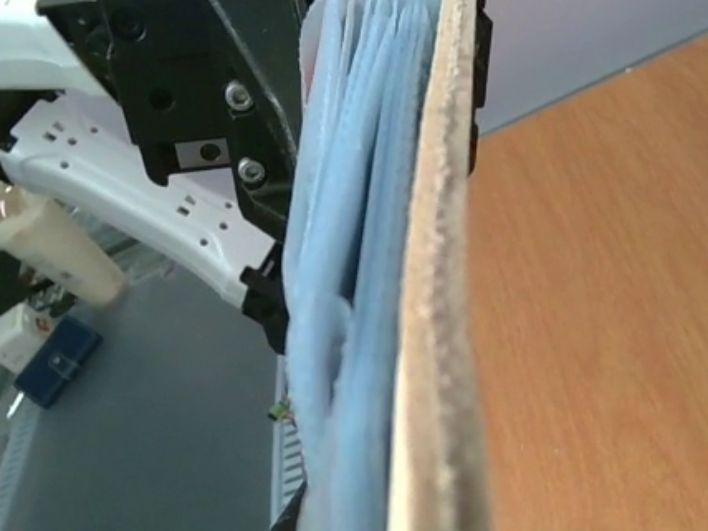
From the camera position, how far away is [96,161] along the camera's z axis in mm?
456

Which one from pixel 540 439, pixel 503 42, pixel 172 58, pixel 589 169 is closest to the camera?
pixel 172 58

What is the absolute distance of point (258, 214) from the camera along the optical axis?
16.7cm

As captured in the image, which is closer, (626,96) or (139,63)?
(139,63)

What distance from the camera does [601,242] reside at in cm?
52.7

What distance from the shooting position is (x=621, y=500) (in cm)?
39.5

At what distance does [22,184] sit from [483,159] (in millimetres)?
423

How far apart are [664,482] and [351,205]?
1.276 ft

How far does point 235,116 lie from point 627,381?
14.69 inches

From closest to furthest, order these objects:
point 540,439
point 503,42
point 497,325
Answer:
point 540,439, point 497,325, point 503,42

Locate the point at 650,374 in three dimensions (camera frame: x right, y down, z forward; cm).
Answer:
(20.3, 7.5, 43.6)

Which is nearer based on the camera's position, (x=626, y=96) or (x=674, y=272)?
(x=674, y=272)

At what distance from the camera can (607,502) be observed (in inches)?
15.64

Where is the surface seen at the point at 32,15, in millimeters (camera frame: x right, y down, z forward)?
(-147, -115, 304)

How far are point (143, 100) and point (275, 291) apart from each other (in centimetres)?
28.8

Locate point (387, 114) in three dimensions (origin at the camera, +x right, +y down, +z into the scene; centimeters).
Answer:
(0.4, -2.0, 8.5)

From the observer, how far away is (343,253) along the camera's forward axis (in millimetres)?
79

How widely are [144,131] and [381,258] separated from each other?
126mm

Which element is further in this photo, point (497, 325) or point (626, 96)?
point (626, 96)

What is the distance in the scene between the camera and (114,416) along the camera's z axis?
697mm

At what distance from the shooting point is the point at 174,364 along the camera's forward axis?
70.2cm

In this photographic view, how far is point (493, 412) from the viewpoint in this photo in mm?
478

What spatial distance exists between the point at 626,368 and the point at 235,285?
0.917ft
